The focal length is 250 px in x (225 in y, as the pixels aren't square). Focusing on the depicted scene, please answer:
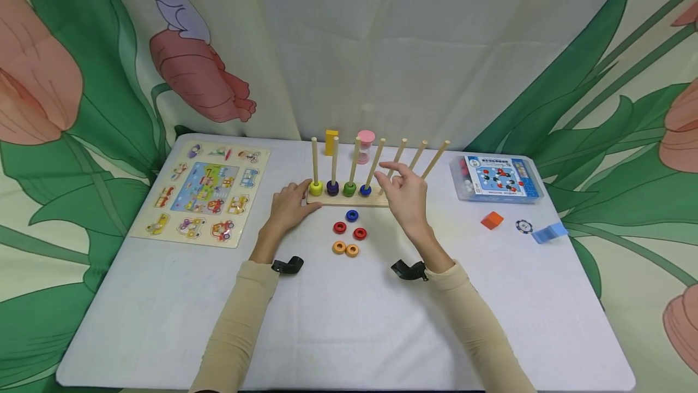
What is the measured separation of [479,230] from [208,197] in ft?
2.133

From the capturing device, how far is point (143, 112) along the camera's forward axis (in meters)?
0.576

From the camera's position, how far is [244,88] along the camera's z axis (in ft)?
1.733

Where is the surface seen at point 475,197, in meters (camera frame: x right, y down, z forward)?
(0.321, 0.002, 0.627)

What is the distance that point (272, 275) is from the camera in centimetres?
47.1

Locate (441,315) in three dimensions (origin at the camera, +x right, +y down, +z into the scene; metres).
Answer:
(0.187, 0.256, 0.495)

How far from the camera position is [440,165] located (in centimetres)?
70.5

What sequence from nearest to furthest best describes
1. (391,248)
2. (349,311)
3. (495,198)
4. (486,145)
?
(349,311) < (391,248) < (495,198) < (486,145)

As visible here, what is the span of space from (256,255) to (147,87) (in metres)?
0.493

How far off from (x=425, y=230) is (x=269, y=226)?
0.968 ft

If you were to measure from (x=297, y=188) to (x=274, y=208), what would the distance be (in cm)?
7.5

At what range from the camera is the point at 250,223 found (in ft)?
1.863

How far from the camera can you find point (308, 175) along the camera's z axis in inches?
25.24

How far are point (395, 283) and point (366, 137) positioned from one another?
0.364 meters

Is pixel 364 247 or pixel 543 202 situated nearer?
pixel 364 247

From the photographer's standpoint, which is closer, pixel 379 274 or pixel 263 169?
pixel 379 274

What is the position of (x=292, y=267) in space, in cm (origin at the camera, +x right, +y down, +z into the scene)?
(-10.5, 15.4, 49.9)

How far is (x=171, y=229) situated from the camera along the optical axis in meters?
0.542

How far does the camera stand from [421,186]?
1.399 feet

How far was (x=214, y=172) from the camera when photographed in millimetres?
626

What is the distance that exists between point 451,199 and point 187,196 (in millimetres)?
637

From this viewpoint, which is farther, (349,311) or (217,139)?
(217,139)

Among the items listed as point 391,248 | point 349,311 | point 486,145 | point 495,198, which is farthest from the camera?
point 486,145
